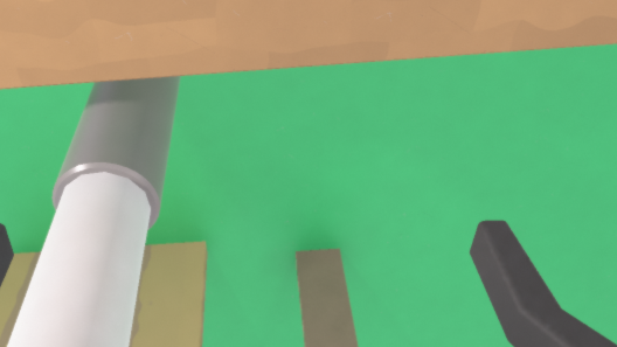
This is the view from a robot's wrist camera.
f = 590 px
left/right distance from the fingertips to point (40,272)
Use mm. Leave out the unit. Use signs: + is right. Answer: -137
Can you tell how far point (40,272) is from the camera (mm)? Leave out the unit. Answer: 394
From the wrist camera, does point (436,54) show up left or right of the gripper? Answer: right
